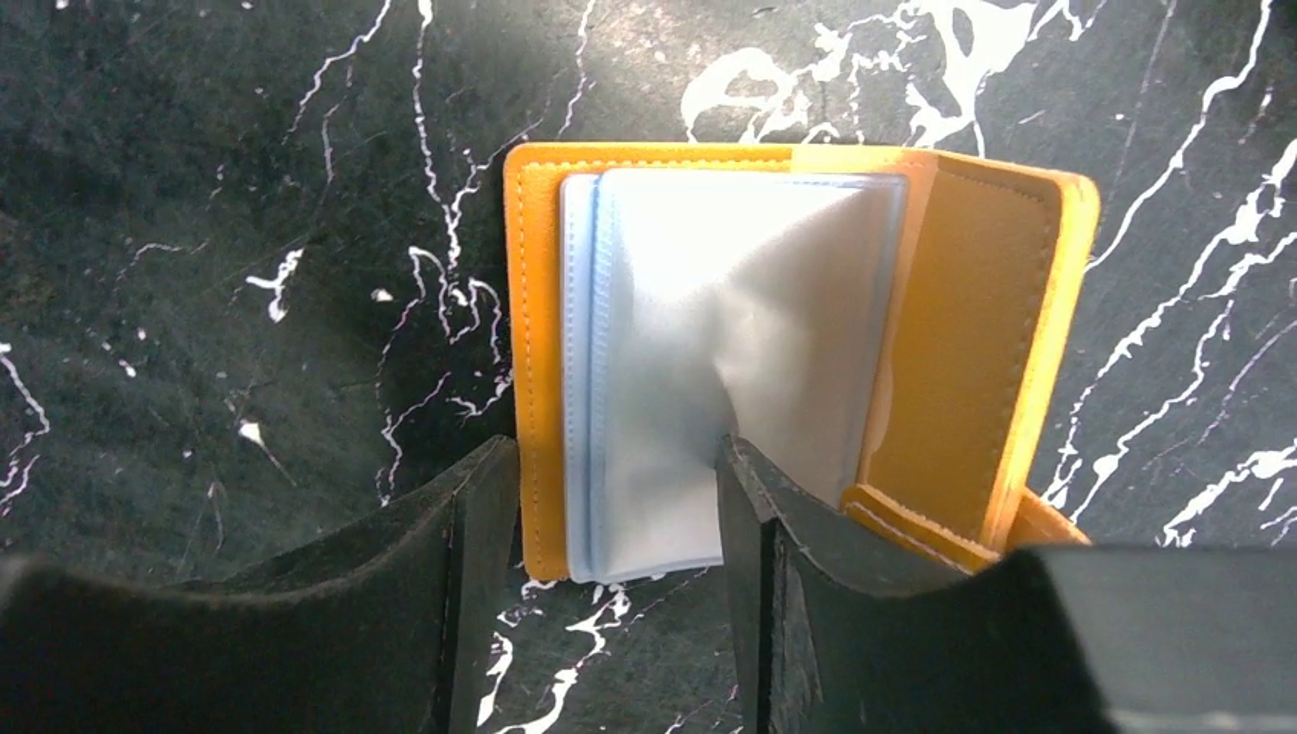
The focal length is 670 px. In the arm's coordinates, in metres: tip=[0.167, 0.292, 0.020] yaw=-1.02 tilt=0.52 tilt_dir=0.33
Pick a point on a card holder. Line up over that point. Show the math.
Card holder: at (997, 217)
Spot straight below the gripper: (614, 452)
Offset right in the picture ≈ 0.066 m
Offset up in the picture ≈ 0.054 m
Picture right, in the arm's axes = (cos(yaw), sin(yaw)) = (cos(-1.02), sin(-1.02)) = (0.523, -0.852)
Picture up, in the arm's axes = (-sin(yaw), cos(yaw)) = (0.852, 0.523)
Move = offset right * picture right + offset up * picture up = 0.066 * (0.523, -0.852) + 0.054 * (0.852, 0.523) = (0.081, -0.028) m
New position = tip + move = (0.167, 0.292) + (0.081, -0.028) = (0.248, 0.264) m
Distance to move = sqrt(0.081^2 + (-0.028)^2) = 0.086 m
Lined up before moving (within 0.02 m)? 0.086 >= 0.02, so no
